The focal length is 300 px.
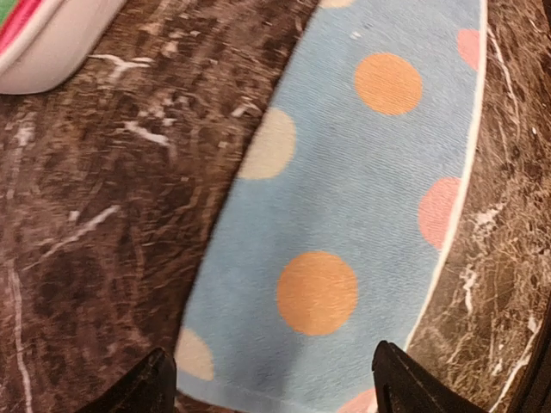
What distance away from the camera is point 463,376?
0.144 metres

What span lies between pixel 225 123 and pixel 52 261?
169 mm

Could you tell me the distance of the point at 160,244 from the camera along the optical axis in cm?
17.6

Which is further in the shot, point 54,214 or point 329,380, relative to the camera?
point 54,214

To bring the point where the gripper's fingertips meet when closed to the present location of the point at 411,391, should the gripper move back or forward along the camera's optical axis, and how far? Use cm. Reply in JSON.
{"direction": "back", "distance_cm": 3.0}

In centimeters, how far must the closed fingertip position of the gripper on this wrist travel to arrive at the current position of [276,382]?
7.2

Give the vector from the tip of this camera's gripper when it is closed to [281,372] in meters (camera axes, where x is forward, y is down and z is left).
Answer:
(0.056, 0.038, -0.005)

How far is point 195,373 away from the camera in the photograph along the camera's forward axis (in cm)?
15.0

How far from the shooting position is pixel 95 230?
182 millimetres

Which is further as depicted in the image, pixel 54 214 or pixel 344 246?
pixel 54 214

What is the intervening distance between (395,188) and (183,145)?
13.2 centimetres

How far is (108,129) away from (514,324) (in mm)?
324

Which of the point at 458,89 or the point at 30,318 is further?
the point at 30,318

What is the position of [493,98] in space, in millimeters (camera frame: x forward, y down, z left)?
(164, -81, -167)

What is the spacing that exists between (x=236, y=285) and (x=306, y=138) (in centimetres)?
9.0

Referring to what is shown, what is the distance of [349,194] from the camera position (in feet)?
0.522

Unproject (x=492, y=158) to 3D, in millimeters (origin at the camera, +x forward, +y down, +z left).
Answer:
(160, -33, -153)

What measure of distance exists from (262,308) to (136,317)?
86 mm

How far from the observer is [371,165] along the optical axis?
15.9 centimetres

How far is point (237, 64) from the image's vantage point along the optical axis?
0.609 ft

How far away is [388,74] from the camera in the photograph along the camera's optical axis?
16.4 cm

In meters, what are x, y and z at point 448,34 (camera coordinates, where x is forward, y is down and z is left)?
(0.164, -0.128, -0.134)

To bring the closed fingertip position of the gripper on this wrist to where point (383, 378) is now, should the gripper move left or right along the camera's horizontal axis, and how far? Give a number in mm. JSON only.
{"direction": "right", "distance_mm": 36}

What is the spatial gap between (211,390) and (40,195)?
7.76 inches

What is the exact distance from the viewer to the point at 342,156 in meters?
0.162
